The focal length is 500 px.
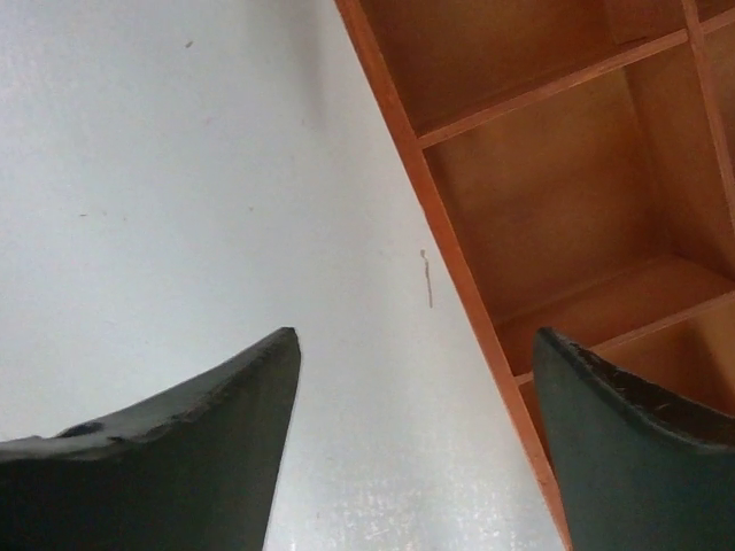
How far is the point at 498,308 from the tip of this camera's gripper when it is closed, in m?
0.070

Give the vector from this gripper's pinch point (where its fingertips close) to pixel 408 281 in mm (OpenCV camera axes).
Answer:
(4, -15, 59)

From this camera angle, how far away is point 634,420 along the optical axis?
7.2cm

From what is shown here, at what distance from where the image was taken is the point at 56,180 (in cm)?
20.3

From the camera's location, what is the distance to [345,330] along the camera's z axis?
21.6 cm

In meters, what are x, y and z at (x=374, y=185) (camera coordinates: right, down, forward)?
(0.003, -0.036, 0.196)

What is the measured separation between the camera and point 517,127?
185mm

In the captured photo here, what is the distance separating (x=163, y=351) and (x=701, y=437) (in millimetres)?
210

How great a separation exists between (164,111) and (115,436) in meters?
0.151

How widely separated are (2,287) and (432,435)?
0.639ft

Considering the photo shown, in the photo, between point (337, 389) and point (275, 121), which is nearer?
point (275, 121)

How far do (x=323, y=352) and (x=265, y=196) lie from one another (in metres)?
0.071

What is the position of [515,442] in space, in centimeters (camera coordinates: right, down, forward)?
(7.1, 8.0, 23.1)

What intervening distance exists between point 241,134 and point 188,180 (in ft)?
0.092

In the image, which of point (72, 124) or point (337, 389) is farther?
point (337, 389)

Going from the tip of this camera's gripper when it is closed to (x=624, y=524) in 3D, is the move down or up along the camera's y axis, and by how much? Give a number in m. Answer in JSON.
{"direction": "down", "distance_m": 0.022}

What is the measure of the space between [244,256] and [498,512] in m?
0.177

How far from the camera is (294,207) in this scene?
201 mm

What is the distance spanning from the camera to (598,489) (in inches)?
3.36

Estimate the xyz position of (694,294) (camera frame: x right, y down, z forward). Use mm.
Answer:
(113, 7, 160)

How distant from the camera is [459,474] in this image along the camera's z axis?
237 millimetres

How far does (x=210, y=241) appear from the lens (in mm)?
207

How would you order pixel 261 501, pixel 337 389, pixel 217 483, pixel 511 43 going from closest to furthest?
pixel 217 483, pixel 261 501, pixel 511 43, pixel 337 389

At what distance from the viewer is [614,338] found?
160 millimetres

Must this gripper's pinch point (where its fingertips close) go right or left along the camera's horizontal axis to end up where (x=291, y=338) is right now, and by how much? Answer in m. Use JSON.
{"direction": "left", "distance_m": 0.034}

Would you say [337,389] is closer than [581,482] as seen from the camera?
No

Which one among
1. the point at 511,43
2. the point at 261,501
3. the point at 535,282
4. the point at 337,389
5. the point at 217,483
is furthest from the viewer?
the point at 337,389
